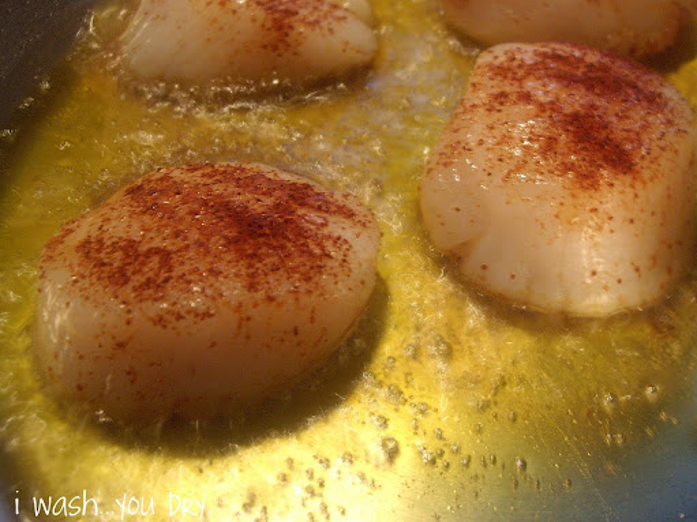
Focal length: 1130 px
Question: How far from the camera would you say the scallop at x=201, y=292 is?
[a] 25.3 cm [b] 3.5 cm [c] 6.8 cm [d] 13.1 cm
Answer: [d]

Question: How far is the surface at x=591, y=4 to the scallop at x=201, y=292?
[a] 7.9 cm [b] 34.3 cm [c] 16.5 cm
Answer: [a]

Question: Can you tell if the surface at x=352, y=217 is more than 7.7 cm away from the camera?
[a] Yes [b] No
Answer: [a]

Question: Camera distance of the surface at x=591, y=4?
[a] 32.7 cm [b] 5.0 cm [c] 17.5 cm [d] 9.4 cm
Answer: [c]

